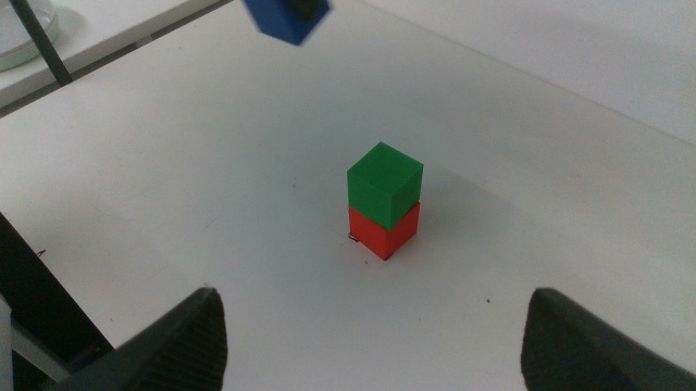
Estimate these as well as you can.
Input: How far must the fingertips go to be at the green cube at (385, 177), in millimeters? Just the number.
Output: 312
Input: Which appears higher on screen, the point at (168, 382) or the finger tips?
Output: the finger tips
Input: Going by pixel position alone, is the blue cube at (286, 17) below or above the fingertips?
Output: above
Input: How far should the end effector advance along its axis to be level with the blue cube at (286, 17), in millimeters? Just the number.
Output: 308
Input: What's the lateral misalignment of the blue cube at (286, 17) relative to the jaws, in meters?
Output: 0.056 to the left
